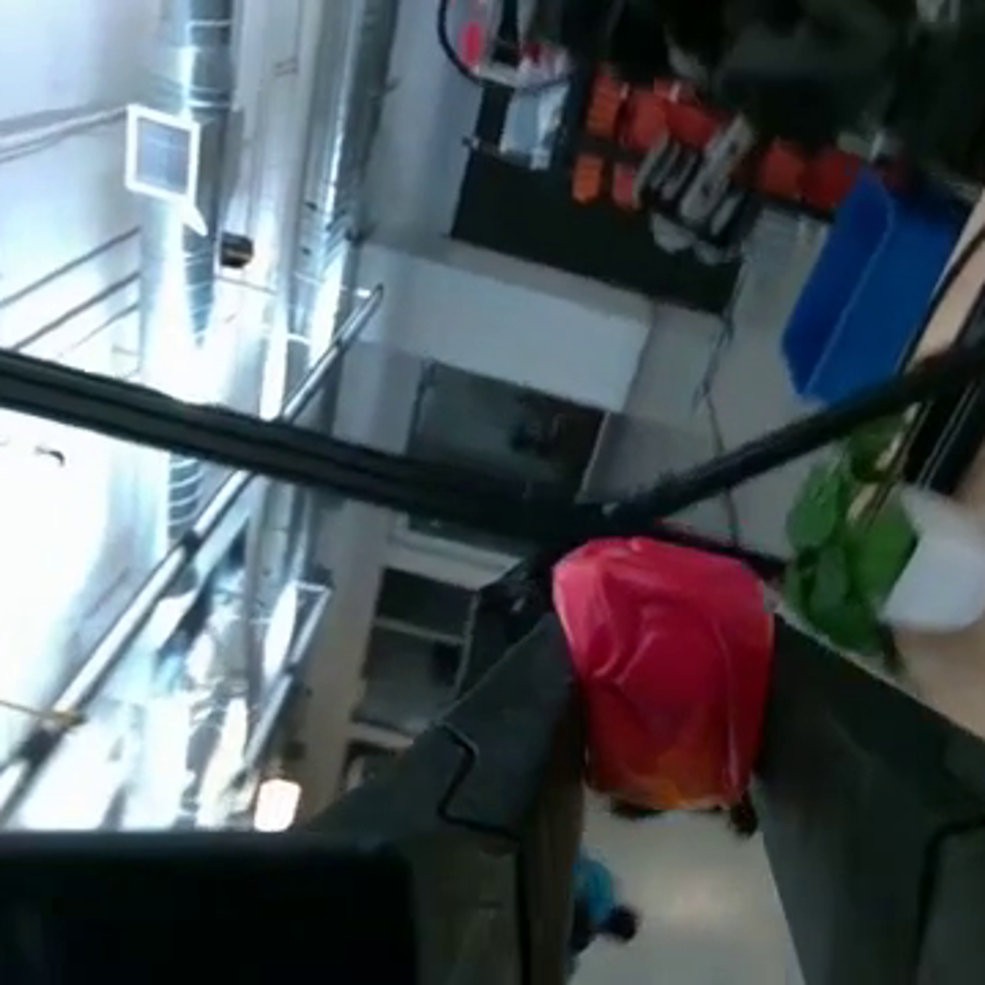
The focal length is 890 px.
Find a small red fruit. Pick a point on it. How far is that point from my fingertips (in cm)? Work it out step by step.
Where the fingertips would meet: pixel (656, 649), depth ≈ 10.9 cm
Small red fruit: pixel (666, 671), depth ≈ 9.0 cm
Forward = object depth − fingertip depth = 9.0 − 10.9 = -1.9 cm
Right of the fingertips ≈ -0.1 cm
Down from the fingertips ≈ -0.1 cm
Total distance = √(forward² + right² + down²) = √((-1.9)² + (-0.1)² + (-0.1)²) = 1.9 cm
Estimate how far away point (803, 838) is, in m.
0.08
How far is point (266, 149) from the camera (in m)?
4.47
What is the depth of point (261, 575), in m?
5.06
